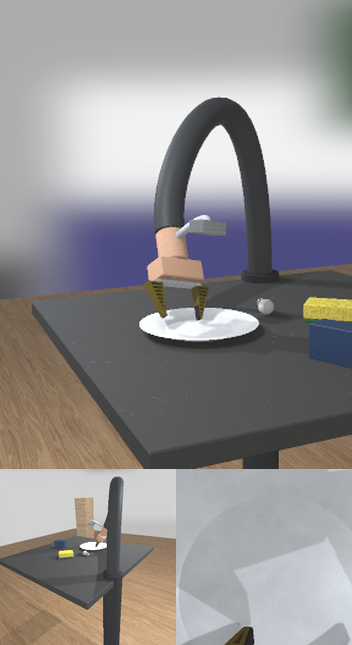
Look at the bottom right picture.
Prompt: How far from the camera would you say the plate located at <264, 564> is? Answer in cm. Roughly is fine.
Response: ~16 cm

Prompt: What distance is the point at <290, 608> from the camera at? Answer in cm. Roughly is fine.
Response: ~16 cm

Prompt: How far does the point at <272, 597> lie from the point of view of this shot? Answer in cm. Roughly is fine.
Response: ~16 cm

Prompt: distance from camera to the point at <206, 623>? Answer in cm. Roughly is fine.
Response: ~16 cm

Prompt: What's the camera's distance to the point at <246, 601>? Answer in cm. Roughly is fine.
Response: ~16 cm

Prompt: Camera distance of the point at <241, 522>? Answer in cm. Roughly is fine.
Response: ~17 cm

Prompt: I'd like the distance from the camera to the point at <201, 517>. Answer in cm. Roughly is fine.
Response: ~16 cm

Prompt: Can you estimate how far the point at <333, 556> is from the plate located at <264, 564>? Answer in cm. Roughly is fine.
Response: ~4 cm

